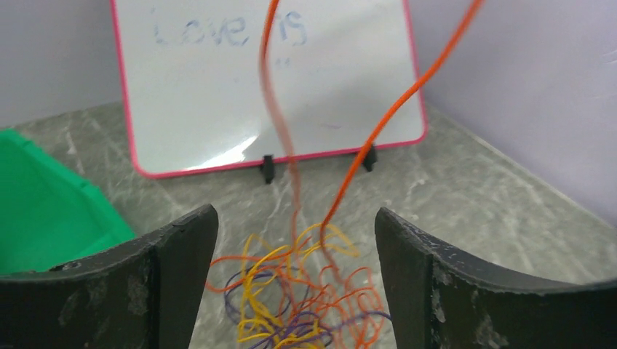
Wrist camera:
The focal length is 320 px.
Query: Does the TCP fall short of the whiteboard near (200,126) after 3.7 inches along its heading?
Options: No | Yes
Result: Yes
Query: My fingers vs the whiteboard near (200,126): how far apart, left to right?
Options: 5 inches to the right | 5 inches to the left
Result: 5 inches to the left
